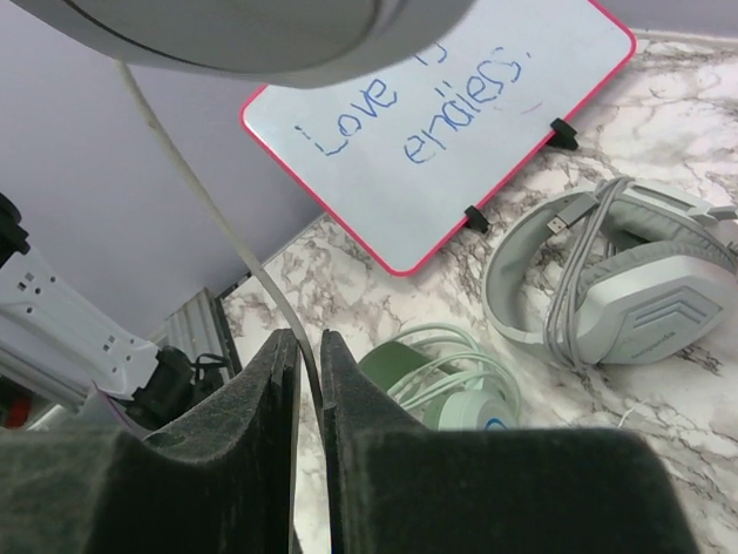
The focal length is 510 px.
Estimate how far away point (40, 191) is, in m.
0.740
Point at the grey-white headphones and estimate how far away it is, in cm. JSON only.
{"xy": [637, 304], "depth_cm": 36.3}
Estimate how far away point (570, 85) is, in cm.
61.8
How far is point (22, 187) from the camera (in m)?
0.730
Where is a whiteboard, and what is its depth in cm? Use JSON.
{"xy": [403, 142], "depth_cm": 62.3}
